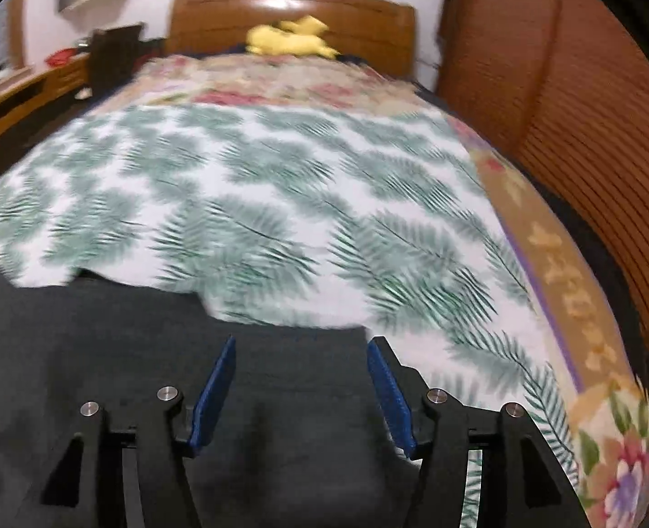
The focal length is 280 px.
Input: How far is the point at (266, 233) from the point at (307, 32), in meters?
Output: 1.380
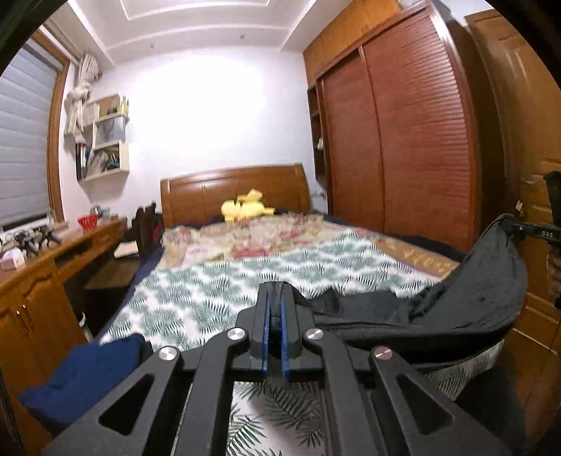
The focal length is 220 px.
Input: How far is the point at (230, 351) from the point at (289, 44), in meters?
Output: 2.795
